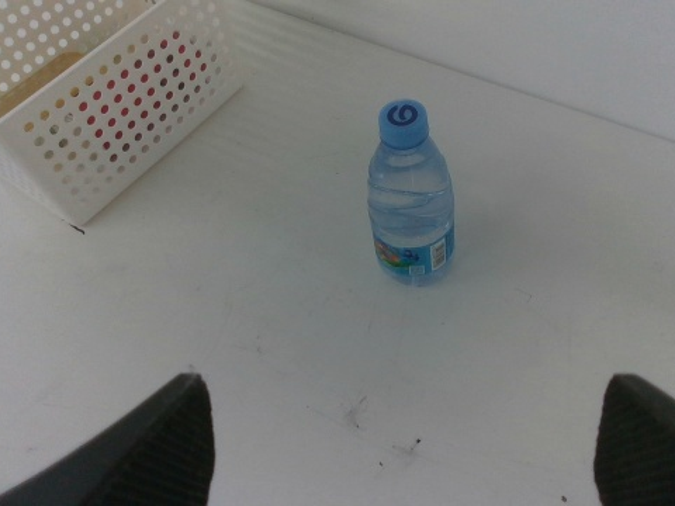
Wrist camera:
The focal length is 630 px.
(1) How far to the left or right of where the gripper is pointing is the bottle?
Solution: Right 0.020 m.
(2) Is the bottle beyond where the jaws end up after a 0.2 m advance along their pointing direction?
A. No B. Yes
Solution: B
